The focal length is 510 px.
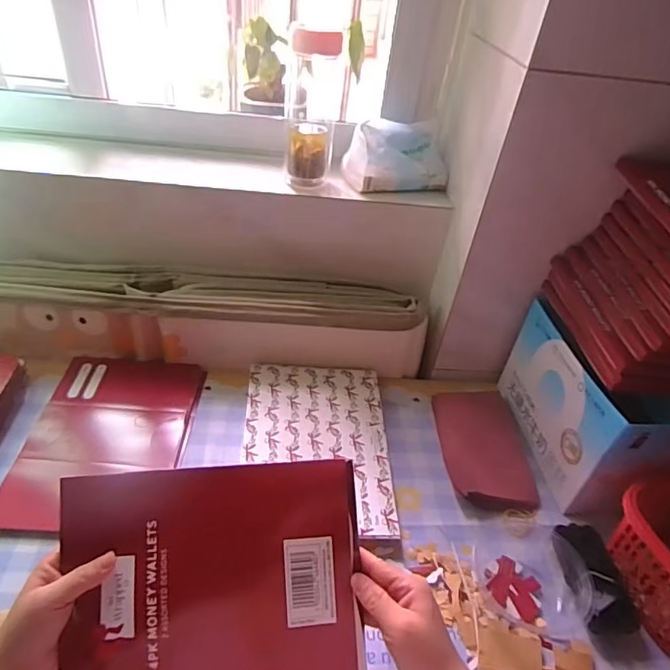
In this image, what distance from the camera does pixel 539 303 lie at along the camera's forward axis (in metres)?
0.67

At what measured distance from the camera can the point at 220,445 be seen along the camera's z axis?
0.62 meters

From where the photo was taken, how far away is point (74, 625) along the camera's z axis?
1.255 ft

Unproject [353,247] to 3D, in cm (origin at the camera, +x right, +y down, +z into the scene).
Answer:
(3.3, -15.7, 93.6)

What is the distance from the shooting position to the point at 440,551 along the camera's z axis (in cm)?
53.9

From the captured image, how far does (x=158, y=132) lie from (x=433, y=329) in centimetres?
62.1

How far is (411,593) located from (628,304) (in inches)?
14.70

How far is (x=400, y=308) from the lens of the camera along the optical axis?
2.296 feet

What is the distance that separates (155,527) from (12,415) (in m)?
0.34

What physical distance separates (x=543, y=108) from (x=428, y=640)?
1.710ft

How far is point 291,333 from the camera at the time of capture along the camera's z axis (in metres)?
0.70

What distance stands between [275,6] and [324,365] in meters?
0.68

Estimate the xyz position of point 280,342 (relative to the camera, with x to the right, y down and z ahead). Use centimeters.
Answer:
(-7.5, 1.1, 69.8)

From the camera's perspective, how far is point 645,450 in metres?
0.52

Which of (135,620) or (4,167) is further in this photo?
(4,167)

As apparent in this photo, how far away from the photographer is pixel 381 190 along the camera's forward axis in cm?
70.6

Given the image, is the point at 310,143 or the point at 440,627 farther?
the point at 310,143

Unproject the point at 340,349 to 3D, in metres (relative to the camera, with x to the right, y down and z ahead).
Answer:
(0.008, 0.021, 0.719)

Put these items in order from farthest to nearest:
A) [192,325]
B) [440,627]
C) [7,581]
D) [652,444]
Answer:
[192,325] → [652,444] → [7,581] → [440,627]

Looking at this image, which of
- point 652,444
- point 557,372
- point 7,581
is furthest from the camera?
point 557,372

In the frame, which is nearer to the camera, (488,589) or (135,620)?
(135,620)

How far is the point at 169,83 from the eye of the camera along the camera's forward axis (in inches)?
38.26

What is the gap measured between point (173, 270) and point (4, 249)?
228 mm
